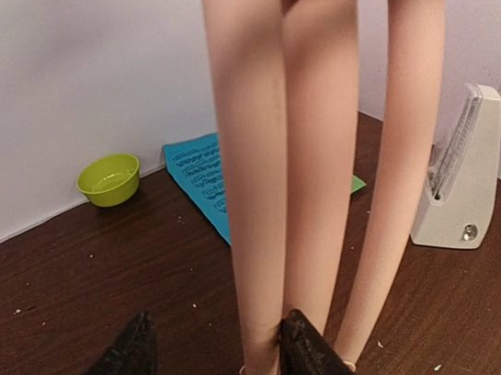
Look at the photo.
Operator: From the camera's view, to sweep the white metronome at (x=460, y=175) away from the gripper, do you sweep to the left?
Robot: no
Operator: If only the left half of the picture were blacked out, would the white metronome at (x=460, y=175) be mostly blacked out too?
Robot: no
